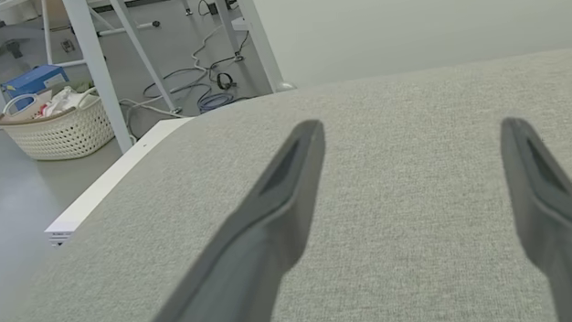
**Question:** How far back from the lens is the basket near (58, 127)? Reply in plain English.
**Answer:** Seen from the camera, the basket near (58, 127) lies at a depth of 150.6 cm.

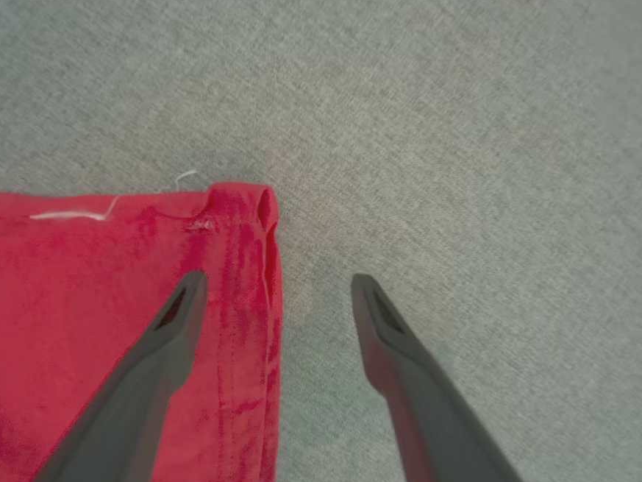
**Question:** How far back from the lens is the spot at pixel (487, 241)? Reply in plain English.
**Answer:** Seen from the camera, the spot at pixel (487, 241) lies at a depth of 15.9 cm.

